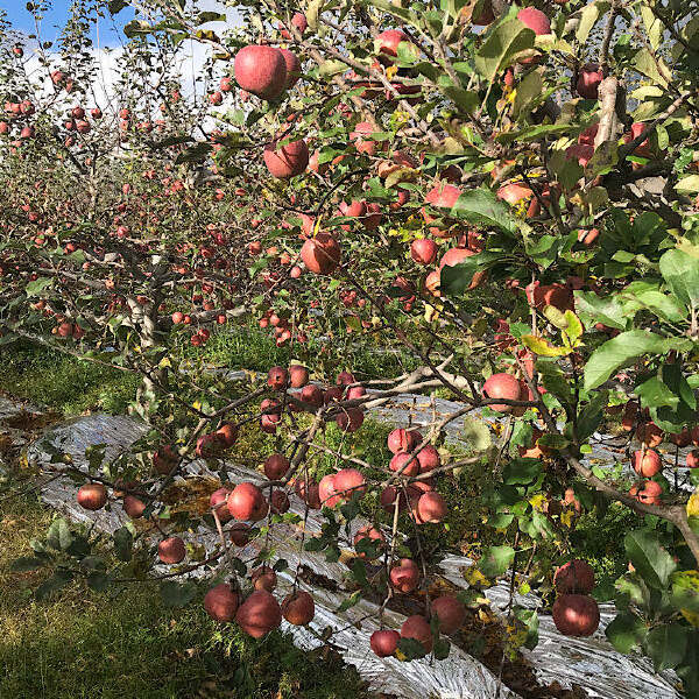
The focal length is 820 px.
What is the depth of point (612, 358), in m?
0.777
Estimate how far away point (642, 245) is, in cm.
106.7
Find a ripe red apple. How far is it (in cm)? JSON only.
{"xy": [261, 71], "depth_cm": 122.7}
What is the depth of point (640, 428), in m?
1.563
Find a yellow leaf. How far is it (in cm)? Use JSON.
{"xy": [543, 346], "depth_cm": 100.6}
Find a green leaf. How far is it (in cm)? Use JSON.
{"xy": [620, 354], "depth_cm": 77.5}
